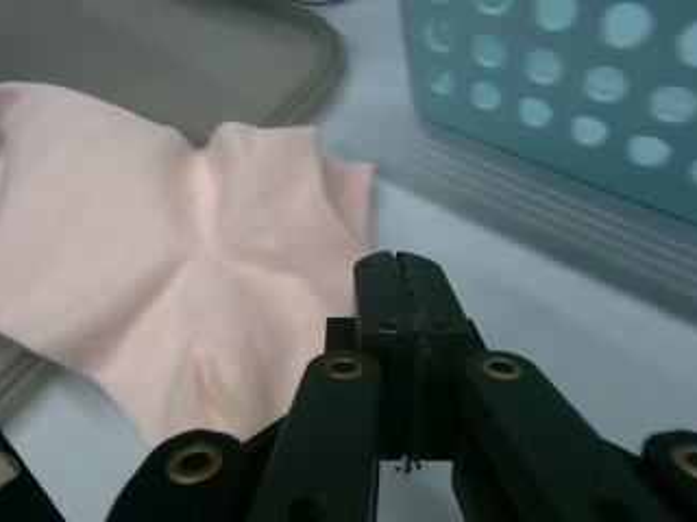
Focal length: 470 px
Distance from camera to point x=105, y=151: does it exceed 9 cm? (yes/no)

yes

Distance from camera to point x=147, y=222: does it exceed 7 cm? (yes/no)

yes

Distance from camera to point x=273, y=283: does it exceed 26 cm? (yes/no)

no

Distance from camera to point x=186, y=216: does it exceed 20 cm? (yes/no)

no

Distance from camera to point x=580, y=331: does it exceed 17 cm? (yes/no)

no

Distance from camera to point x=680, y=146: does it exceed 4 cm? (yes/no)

yes

